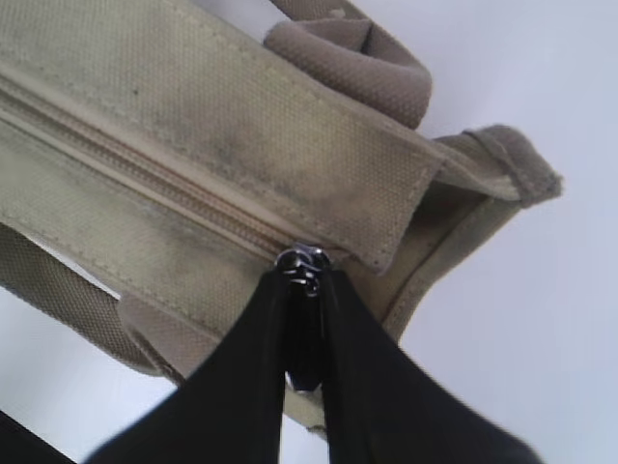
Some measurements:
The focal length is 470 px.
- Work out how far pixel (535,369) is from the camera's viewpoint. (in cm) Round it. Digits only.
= 30
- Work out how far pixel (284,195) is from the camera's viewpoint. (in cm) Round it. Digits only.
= 12
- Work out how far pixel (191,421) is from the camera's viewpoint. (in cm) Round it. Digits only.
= 6
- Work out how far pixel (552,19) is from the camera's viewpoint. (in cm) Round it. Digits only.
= 28
